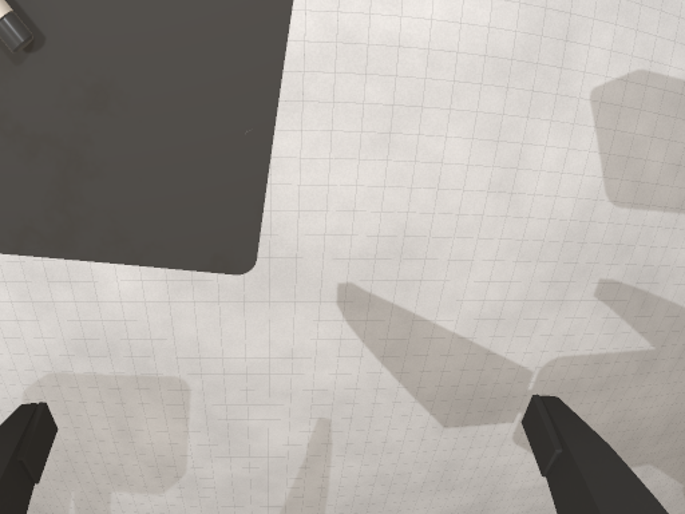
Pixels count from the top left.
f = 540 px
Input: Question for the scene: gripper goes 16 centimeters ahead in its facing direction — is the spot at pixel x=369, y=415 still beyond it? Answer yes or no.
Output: no
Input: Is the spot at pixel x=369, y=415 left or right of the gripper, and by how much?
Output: right: 1.8 inches
